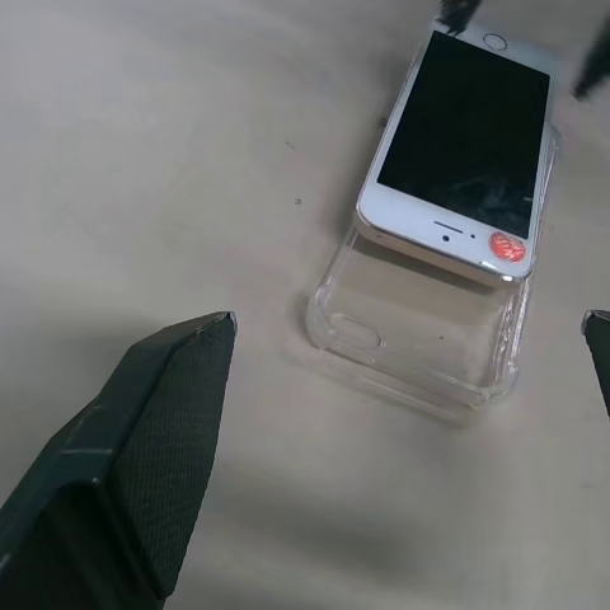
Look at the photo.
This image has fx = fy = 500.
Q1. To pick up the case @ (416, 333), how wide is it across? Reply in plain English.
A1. Just about 6.1cm.

